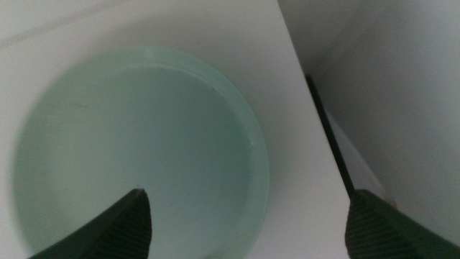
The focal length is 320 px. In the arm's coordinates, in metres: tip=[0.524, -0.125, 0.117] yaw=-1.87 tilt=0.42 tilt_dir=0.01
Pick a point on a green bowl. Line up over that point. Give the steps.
Green bowl: at (136, 151)
Spot straight below the gripper: (261, 179)
Offset right in the image ≈ -0.095 m
Offset up in the image ≈ 0.020 m
Image right, in the arm's axes = (cos(yaw), sin(yaw)) = (cos(-1.87), sin(-1.87)) = (-0.295, -0.956)
Image up, in the arm's axes = (-sin(yaw), cos(yaw)) = (0.956, -0.295)
Move = offset right × image right + offset up × image up = -0.095 × (-0.295, -0.956) + 0.020 × (0.956, -0.295) = (0.047, 0.085) m
Goal = tip + move = (0.524, -0.125) + (0.047, 0.085) = (0.571, -0.040) m
Distance to move = √(0.047² + 0.085²) = 0.097 m
Lined up before the move (within 0.02 m)? 0.097 ≥ 0.02, so no
